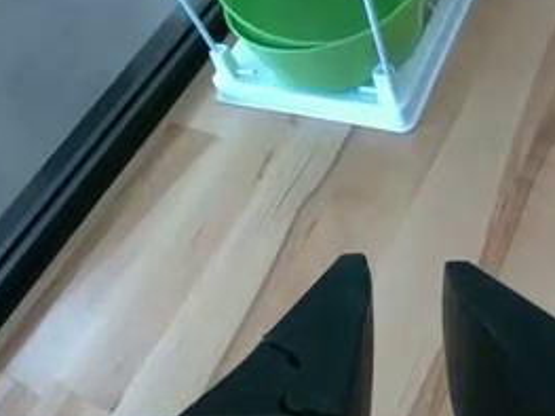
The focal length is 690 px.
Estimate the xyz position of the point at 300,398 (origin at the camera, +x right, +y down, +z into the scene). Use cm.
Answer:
(0.2, 1.8, 6.5)

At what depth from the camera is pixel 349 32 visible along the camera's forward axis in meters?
0.371

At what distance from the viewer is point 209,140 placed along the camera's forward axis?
421 mm

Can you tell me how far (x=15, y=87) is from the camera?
208.9 cm

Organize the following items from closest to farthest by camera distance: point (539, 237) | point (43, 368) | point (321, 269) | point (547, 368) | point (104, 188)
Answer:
point (547, 368)
point (539, 237)
point (321, 269)
point (43, 368)
point (104, 188)

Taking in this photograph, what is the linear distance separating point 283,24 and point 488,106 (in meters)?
0.124

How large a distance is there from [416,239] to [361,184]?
0.047 metres

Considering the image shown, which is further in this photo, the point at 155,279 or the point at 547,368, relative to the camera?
the point at 155,279

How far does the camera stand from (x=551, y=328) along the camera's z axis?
0.256ft

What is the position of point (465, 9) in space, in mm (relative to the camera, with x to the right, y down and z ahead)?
(115, -121, 403)

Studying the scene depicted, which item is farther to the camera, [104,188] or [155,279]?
[104,188]

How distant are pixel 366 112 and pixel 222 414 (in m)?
0.330

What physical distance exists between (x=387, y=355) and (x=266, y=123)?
0.168 metres

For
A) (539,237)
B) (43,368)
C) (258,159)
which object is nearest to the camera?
(539,237)

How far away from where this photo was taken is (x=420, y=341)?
303 mm

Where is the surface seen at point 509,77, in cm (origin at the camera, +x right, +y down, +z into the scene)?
(13.0, -7.3, 36.8)

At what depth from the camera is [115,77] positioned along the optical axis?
6.415ft

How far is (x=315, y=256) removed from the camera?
0.348 m

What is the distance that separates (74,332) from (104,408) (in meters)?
0.051

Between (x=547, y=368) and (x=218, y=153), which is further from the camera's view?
(x=218, y=153)

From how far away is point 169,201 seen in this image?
404 mm

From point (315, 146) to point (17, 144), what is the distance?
1.702 metres

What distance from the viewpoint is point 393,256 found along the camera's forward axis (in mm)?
332
